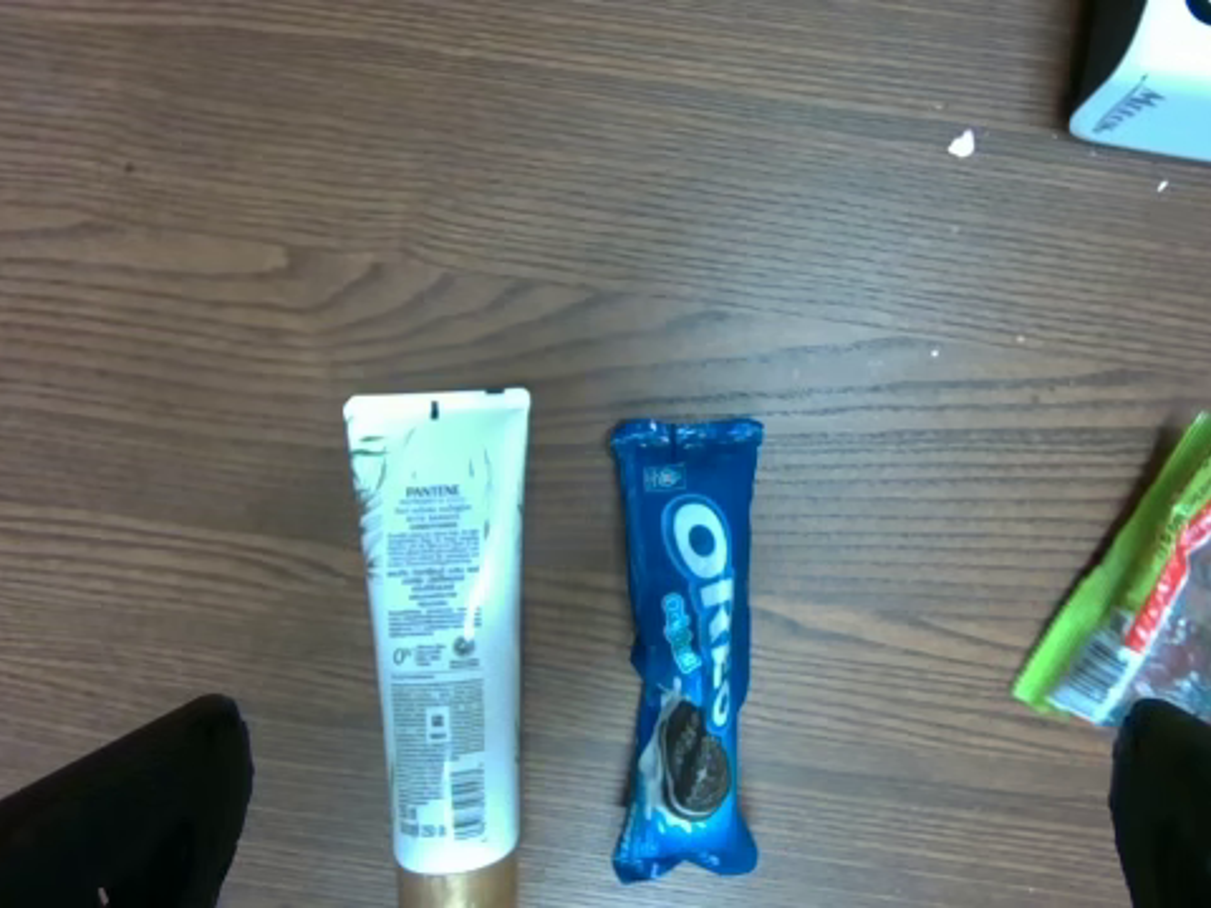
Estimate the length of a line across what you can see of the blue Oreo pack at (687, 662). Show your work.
Physical size ≈ 17.5 cm
Edges: (686, 425), (688, 859)
Apparent size = √((688 − 686)² + (859 − 425)²) = 434 px
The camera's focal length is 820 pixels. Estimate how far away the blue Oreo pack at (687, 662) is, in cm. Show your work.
Depth = focal length × physical size / apparent size = 820 × 17.5 / 434 = 33.1 cm
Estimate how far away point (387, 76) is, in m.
0.342
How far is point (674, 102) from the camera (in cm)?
34.5
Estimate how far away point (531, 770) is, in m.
0.359
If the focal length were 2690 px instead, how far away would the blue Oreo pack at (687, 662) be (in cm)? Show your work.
Depth = focal length × physical size / apparent size = 2690 × 17.5 / 434 = 108.5 cm
